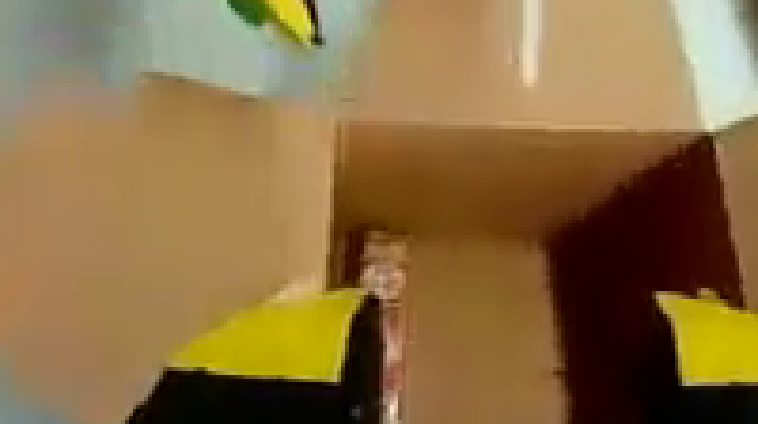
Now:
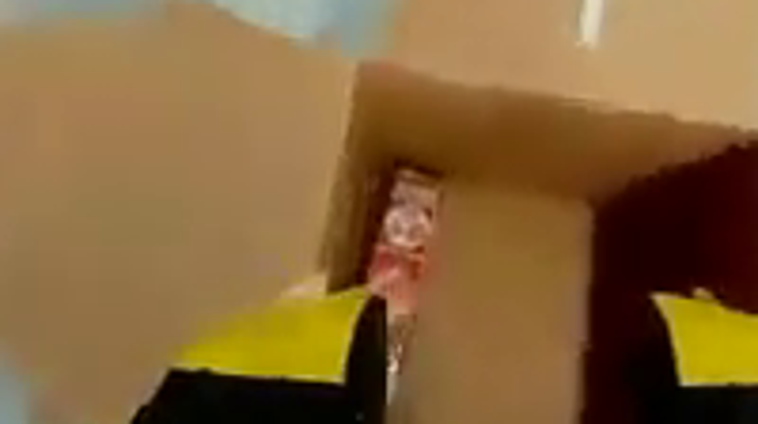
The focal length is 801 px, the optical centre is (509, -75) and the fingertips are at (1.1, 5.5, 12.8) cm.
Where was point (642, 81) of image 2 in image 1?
[580, 108]
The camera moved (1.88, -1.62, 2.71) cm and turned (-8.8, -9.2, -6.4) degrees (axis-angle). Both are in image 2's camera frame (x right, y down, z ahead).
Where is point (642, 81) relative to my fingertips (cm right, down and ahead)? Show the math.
In image 1: (580, 108)
Lens distortion: small
Corrected for the turn = (580, 108) rotated by (8.8, 9.2, 6.4) degrees = (695, -1)
Parallax in y = -1 - 81 = -82 px
Pixels from centre = -1 - (-75) = 74 px
Depth = (focal length * move down - pixels from centre * move ahead) / parallax = (801 * (-1.62) - 74 * 2.71) / (-82) = (-1297.62 - 200.54) / (-82) = -1498.16 / (-82) = 18.3 cm
Right of the camera = (x - centre x) * depth / focal length = (642 - 509) * 18.3 / 801 = 3.0 cm
Down from the camera = (y - centre y) * depth / focal length = (81 - (-75)) * 18.3 / 801 = 3.6 cm
Offset = (right, down, depth) - fingertips = (3.0, 3.6, 18.3) - (1.1, 5.5, 12.8) = (1.9, -1.9, 5.5) cm
Between the fingers? no
